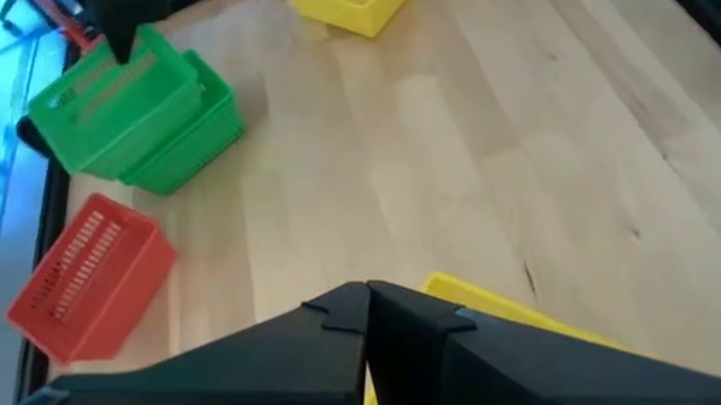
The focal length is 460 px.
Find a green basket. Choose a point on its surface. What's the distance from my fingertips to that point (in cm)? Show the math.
Where the fingertips would meet: pixel (366, 305), depth: about 11.0 cm
Green basket: pixel (108, 113), depth: about 51.0 cm
Forward = object depth - fingertip depth = 51.0 - 11.0 = 40.0 cm
Right of the fingertips: about -25.1 cm
Down from the fingertips: about -14.3 cm
Distance = sqrt(forward^2 + right^2 + down^2) = sqrt(40.0^2 + (-25.1)^2 + (-14.3)^2) = 49.3 cm
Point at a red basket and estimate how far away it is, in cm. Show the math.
Position in the image: (82, 300)
Edges: (47, 252), (141, 315)
Size in pixels = sqrt((141 - 47)^2 + (315 - 252)^2) = 113 px
Actual size: about 12.3 cm
Depth = focal length * actual size / size in pixels = 460 * 12.3 / 113 = 50.1 cm
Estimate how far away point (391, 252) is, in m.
0.419
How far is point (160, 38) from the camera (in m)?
0.491
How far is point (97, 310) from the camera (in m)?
0.497
